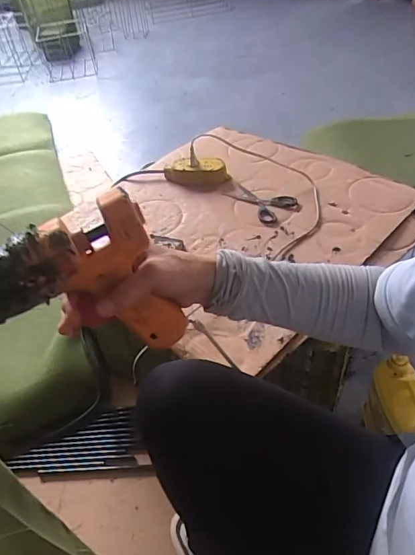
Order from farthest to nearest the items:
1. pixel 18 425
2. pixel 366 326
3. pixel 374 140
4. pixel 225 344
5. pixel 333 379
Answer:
pixel 374 140
pixel 18 425
pixel 333 379
pixel 225 344
pixel 366 326

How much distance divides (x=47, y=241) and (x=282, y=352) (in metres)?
0.400

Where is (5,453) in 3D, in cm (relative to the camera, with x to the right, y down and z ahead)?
(-41.7, 36.1, 86.9)

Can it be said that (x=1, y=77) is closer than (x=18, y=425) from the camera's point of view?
No

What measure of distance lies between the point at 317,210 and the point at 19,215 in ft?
3.208

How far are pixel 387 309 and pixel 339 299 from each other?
4.5cm

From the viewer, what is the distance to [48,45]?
241.9 centimetres

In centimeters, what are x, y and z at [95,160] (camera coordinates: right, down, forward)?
(-44.9, -46.6, 172.6)

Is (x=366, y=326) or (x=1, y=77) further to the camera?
(x=1, y=77)

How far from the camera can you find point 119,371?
959 mm

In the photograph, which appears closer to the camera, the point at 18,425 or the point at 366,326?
the point at 366,326

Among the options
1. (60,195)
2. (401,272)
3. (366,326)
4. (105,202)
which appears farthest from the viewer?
(60,195)

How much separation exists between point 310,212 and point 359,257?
14.2 cm

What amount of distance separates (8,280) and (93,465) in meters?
0.666

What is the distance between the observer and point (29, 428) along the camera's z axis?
0.893m

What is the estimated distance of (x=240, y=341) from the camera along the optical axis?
2.083 ft

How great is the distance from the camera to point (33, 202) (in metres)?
1.452

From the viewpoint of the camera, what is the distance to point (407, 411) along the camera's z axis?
69.5cm

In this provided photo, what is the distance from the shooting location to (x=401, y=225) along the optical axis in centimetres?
78.4

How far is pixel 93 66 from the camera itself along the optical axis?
7.742ft

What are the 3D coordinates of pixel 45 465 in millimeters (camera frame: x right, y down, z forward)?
(-330, 383, 859)

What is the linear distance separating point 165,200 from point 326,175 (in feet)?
1.122

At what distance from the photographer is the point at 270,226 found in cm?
80.9
